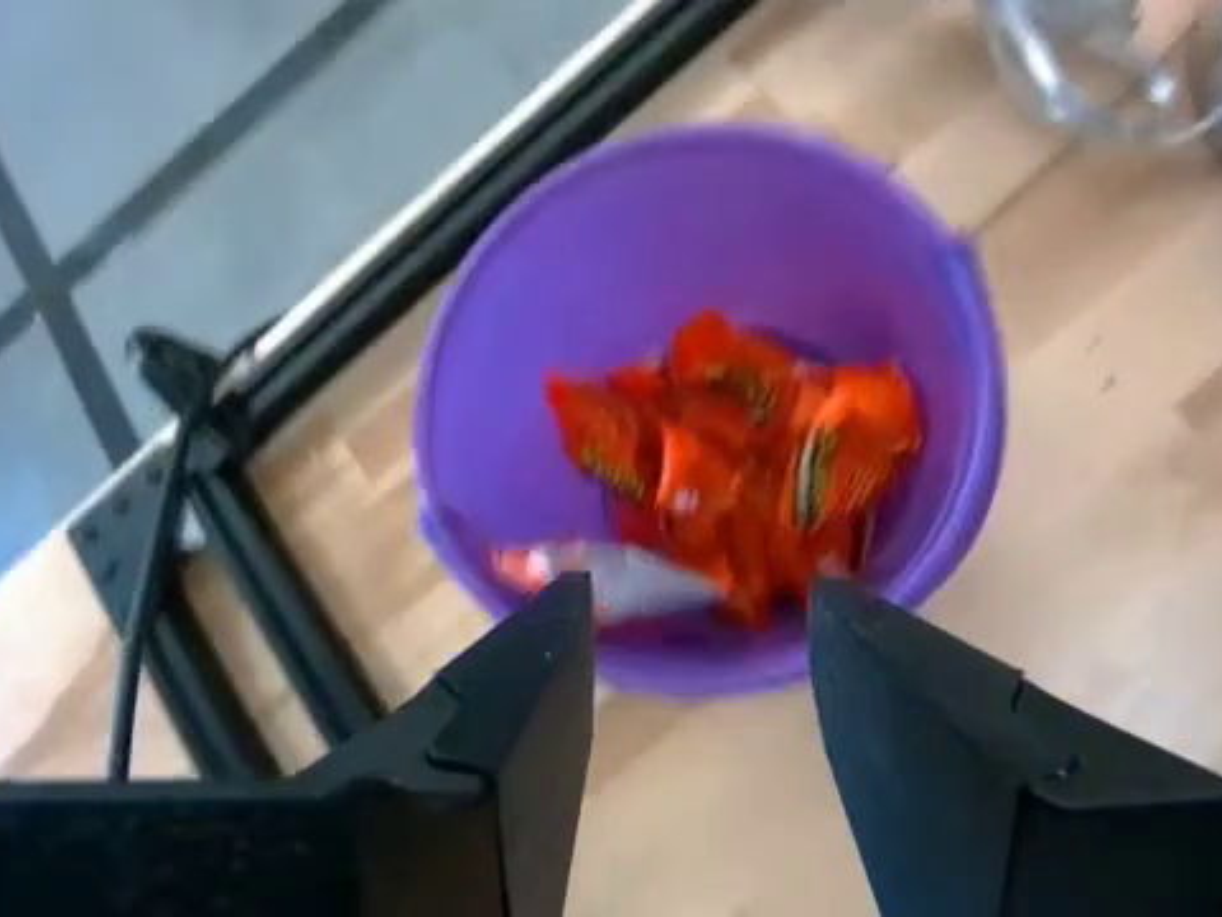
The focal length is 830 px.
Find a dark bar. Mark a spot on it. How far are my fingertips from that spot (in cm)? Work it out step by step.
Where the fingertips would meet: at (705, 610), depth: about 11.0 cm
Dark bar: at (324, 673), depth: about 32.5 cm
Forward = object depth - fingertip depth = 32.5 - 11.0 = 21.5 cm
Right of the fingertips: about -13.0 cm
Down from the fingertips: about 6.3 cm
Straight-line distance = sqrt(forward^2 + right^2 + down^2) = sqrt(21.5^2 + (-13.0)^2 + 6.3^2) = 25.9 cm
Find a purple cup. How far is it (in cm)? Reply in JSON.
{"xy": [731, 217], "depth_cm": 24.6}
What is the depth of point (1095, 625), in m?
0.274
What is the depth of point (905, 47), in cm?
32.5
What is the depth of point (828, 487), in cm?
24.7
